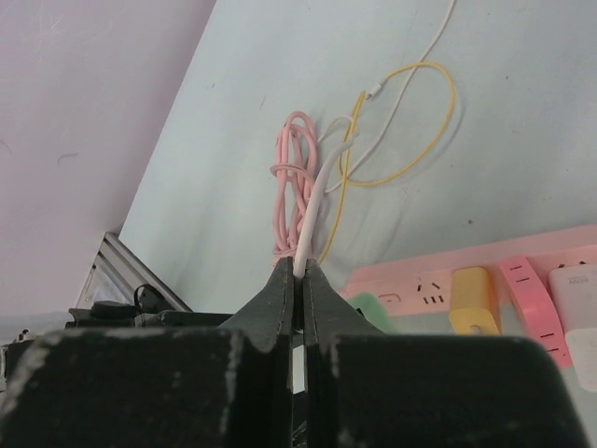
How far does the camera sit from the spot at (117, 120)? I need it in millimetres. 662 mm
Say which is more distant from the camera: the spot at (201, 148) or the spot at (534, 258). the spot at (201, 148)
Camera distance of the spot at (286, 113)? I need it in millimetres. 492 mm
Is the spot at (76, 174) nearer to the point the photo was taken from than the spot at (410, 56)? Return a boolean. false
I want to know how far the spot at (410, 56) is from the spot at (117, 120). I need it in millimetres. 527 mm
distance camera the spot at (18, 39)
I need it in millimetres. 532 mm
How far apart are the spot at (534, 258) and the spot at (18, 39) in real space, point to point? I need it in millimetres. 703 mm
